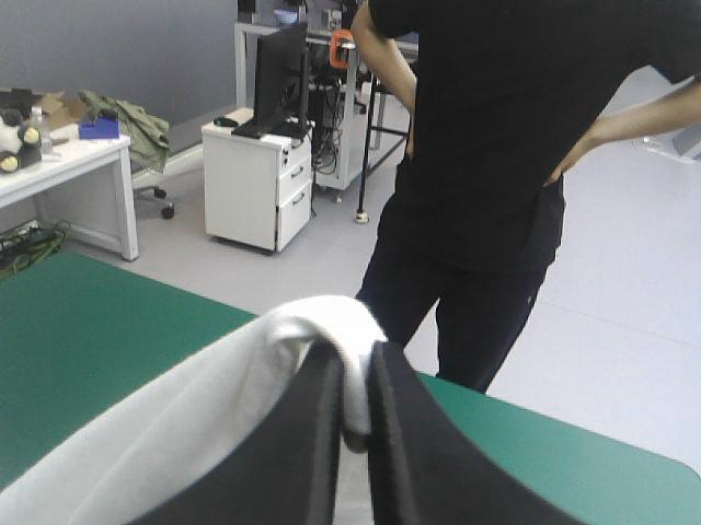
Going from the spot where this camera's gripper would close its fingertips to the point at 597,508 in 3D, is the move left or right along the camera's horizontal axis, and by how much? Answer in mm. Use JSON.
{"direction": "right", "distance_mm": 319}

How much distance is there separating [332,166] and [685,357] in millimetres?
2011

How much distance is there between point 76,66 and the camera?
9.275ft

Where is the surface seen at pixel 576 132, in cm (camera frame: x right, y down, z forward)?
(38.4, -17.6, 91.9)

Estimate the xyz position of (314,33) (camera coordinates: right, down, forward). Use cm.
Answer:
(-20.1, -119.5, 318.3)

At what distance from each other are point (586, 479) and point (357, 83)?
8.970 feet

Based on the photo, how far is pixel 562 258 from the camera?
2.90 meters

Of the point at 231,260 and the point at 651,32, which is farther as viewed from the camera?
the point at 231,260

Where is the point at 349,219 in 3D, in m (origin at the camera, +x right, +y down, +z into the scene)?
(0.004, -0.103, 3.121)

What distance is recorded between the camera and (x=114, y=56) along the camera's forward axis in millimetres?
3037

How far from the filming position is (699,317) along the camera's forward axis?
99.16 inches

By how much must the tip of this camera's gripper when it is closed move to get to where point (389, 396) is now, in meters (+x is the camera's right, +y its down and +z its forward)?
(0.006, -0.005, -0.030)

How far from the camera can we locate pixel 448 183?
3.406 ft

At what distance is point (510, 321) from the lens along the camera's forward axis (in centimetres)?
122.3

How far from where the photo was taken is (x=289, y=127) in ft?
8.32

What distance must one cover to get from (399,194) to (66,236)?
6.648 ft

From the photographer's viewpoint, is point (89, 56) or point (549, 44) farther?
point (89, 56)

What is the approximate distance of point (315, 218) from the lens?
3094 mm

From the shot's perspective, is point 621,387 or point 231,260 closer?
point 621,387

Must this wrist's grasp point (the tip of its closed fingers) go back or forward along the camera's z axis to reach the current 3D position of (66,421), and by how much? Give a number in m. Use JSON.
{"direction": "forward", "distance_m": 0.633}

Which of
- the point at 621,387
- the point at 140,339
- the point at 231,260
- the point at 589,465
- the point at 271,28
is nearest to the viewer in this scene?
the point at 589,465

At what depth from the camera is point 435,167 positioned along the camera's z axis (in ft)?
3.41

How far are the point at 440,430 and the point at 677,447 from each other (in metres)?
2.13

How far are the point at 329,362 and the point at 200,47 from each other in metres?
3.95

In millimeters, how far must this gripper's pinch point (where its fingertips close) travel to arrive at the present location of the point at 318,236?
2787

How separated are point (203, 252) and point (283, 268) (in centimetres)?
41.1

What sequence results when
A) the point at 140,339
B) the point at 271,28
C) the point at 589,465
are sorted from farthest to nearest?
the point at 271,28
the point at 140,339
the point at 589,465
